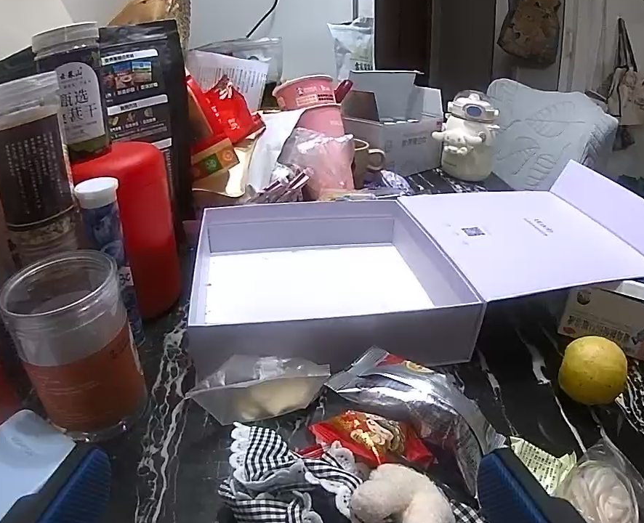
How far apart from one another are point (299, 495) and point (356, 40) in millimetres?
791

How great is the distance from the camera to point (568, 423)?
0.292 metres

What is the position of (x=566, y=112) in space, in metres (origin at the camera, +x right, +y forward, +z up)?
(0.480, 0.751, 0.306)

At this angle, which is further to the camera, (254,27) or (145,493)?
(254,27)

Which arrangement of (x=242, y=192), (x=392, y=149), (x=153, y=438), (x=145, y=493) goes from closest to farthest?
1. (x=145, y=493)
2. (x=153, y=438)
3. (x=242, y=192)
4. (x=392, y=149)

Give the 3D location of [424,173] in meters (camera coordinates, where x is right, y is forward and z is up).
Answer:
(0.195, 0.828, 0.171)

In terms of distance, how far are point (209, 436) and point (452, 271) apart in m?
0.242

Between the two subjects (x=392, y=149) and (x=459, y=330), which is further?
(x=392, y=149)

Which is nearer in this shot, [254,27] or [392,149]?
[392,149]

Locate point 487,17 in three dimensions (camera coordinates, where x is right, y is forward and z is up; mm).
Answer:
(1257, 2847, 1866)

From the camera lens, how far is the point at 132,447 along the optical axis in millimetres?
265

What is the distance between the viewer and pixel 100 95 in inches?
12.72

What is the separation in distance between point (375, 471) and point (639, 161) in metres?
2.508

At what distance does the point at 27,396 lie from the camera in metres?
0.274

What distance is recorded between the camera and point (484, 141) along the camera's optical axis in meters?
0.739

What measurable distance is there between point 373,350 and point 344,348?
0.025 m

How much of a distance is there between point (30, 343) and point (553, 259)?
420 mm

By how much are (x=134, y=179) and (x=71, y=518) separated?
30.7cm

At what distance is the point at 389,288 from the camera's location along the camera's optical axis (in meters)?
0.445

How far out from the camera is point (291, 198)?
0.518 meters

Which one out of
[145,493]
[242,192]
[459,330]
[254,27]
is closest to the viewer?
[145,493]

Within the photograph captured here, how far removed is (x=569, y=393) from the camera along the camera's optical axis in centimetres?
30.3

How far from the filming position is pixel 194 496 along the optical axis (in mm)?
236
